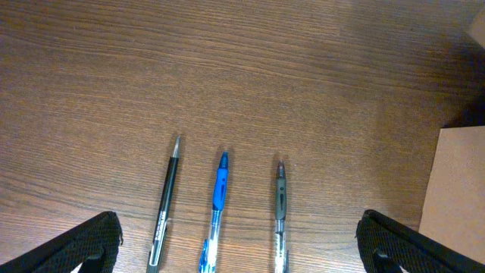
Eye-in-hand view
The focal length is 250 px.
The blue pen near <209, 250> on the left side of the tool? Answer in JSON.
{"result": true}
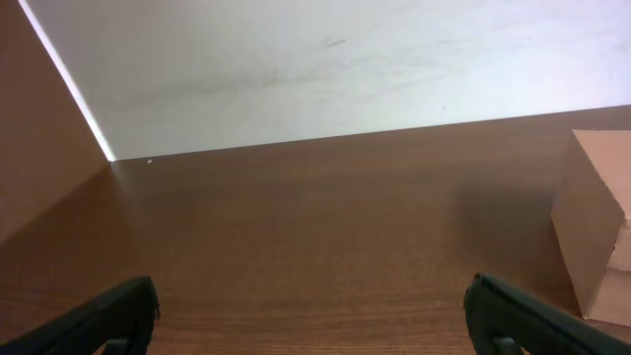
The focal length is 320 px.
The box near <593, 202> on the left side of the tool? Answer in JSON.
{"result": false}
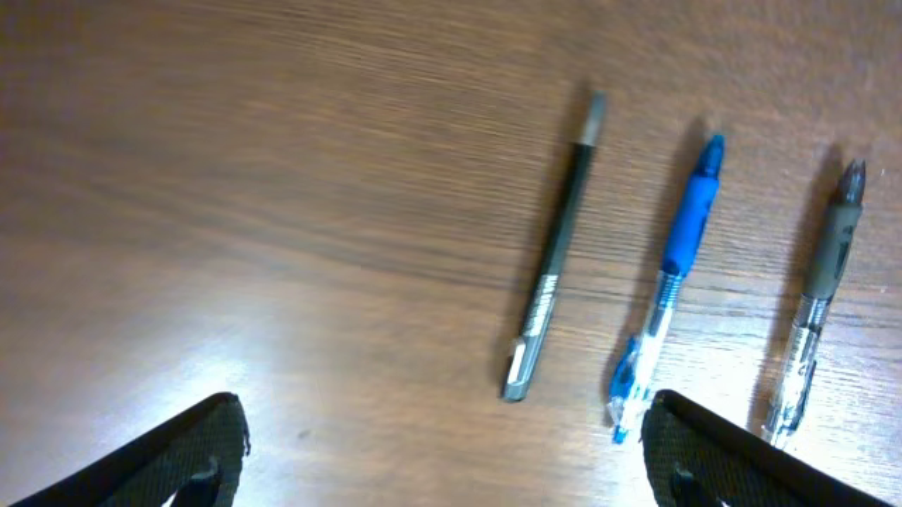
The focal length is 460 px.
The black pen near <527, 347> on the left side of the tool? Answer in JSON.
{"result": false}
